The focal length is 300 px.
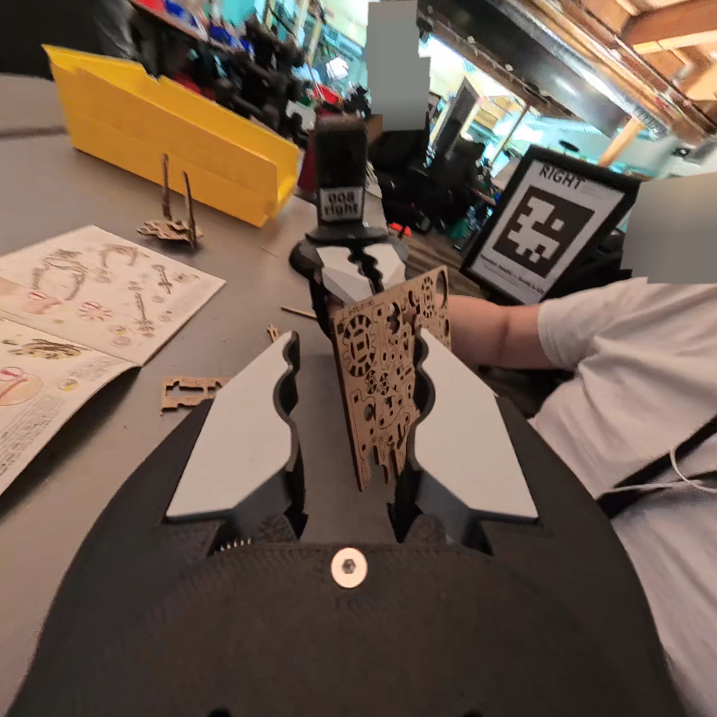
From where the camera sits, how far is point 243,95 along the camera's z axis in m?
0.93

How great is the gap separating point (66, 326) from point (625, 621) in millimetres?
318

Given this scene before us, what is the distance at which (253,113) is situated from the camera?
2.972 feet

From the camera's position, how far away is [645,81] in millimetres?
4510

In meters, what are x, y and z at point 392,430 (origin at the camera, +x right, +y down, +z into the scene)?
(0.021, 0.043, 0.181)

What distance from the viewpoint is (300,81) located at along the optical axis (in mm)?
1009

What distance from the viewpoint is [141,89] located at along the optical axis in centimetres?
52.0

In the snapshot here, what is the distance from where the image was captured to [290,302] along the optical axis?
377 millimetres

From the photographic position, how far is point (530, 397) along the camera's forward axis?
77.80 inches

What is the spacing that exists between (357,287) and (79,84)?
48.6 centimetres

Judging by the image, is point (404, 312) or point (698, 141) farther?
point (698, 141)

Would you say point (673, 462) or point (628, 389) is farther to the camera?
point (628, 389)

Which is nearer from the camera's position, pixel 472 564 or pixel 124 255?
pixel 472 564

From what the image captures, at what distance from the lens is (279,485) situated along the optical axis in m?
0.07

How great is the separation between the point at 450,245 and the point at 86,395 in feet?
15.90

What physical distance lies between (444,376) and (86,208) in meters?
0.44

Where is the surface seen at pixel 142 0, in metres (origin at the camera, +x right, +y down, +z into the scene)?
(-2.036, -3.377, 2.835)
